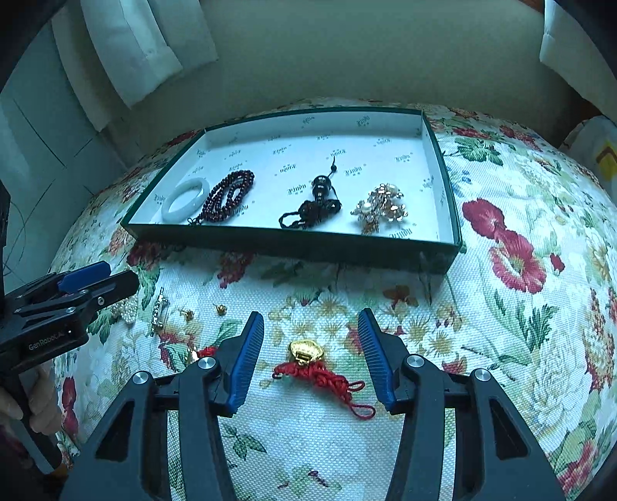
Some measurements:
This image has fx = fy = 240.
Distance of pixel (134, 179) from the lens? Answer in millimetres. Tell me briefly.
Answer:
The range from the camera to pixel (134, 179) is 382 mm.
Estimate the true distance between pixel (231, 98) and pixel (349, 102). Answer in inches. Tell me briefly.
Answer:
The direct distance between pixel (231, 98) and pixel (349, 102) works out to 12.0 in.
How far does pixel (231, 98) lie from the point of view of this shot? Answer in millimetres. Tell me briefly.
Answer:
Pixel (231, 98) is at a depth of 465 mm.
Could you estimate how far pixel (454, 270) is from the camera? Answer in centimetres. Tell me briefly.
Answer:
The camera sees pixel (454, 270) at a depth of 14.9 cm.
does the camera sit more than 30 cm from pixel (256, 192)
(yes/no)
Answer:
No
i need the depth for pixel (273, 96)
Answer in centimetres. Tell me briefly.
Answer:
Pixel (273, 96) has a depth from the camera of 46.1 cm.
